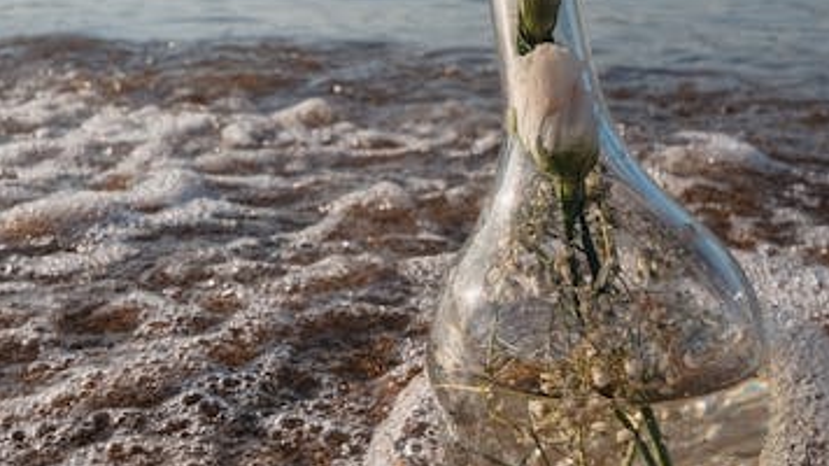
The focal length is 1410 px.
If I'm looking through this camera, how far away is the white flower bud seen at (555,110), in centimetres? A rough figure will do. Answer: 41
What's the distance from my viewpoint to the glass bottle seen at (590,308), in centimetres? A rough figure will do. Answer: 40
If I'm looking through this camera, how far away is the surface at (471,322), in centimetres? A rough figure will do. Answer: 42
Estimate how far from the lens the surface at (497,325) is. Report lengths in centimetres. A rough figure will do. Answer: 41
Could you tell me how far apart the white flower bud seen at (555,110) and the glass bottle seen at (590,308) really are, in centimetres? A rough figure will do. Answer: 6
